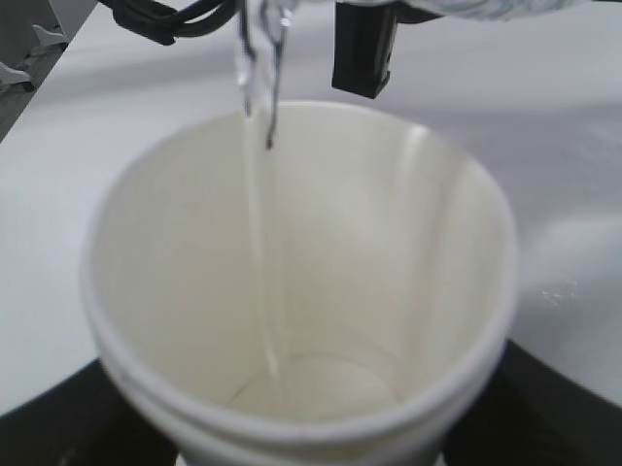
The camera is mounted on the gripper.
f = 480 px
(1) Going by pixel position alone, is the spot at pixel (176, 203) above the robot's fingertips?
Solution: Yep
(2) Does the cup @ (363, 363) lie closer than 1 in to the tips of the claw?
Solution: Nope
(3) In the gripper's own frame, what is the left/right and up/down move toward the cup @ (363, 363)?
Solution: 0.7 in right and 1.4 in down
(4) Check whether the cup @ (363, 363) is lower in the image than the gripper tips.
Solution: Yep
